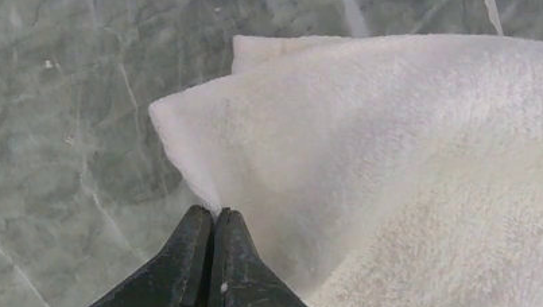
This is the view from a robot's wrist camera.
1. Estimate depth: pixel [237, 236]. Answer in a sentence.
From the lens, pixel [237, 236] is about 11.9 cm away.
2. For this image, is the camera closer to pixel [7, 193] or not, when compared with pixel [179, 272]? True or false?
False.
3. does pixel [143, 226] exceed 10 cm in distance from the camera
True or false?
True.
